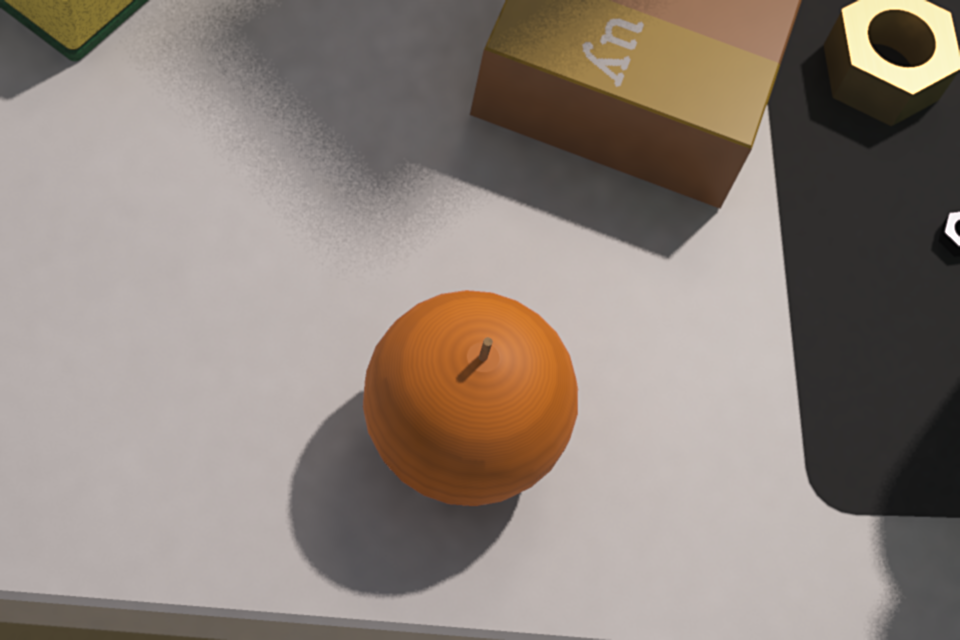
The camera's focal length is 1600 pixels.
Prompt: How much is the distance from the surface at (699, 102) to the nut near (880, 78)?
Response: 7.6 cm

Prompt: please estimate depth for the nut near (880, 78)
Response: 53.1 cm

Prompt: Please report the distance between the lens and the surface at (747, 248).
Response: 52.0 cm

Prompt: please estimate depth for the surface at (509, 395)
Response: 42.7 cm

